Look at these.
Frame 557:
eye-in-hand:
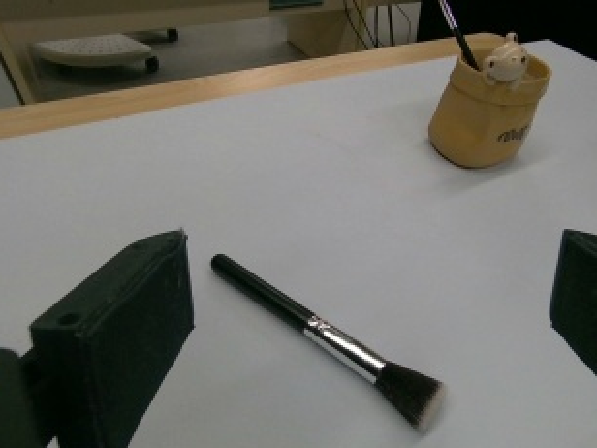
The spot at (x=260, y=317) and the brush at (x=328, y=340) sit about 4 centimetres from each other.
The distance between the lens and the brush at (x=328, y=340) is 22 centimetres.
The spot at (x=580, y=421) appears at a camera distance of 20 centimetres.
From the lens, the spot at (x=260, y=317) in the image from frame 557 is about 24 centimetres away.
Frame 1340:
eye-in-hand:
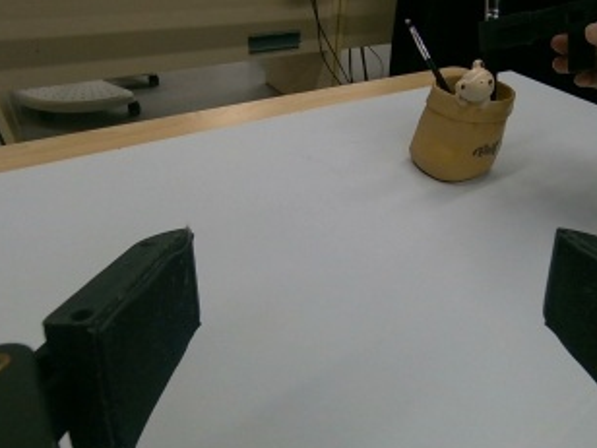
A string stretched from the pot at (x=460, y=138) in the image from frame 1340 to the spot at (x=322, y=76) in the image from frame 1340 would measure 154 centimetres.
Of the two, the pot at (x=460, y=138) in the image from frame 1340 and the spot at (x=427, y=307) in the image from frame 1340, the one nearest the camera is the spot at (x=427, y=307) in the image from frame 1340.
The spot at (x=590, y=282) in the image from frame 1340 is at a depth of 8 centimetres.
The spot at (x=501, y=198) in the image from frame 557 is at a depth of 32 centimetres.
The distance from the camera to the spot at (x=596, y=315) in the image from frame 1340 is 8 centimetres.
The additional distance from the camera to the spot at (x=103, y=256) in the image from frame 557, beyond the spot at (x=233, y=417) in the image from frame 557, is 7 centimetres.
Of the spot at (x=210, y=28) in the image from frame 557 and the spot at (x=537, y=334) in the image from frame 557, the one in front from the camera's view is the spot at (x=537, y=334) in the image from frame 557.
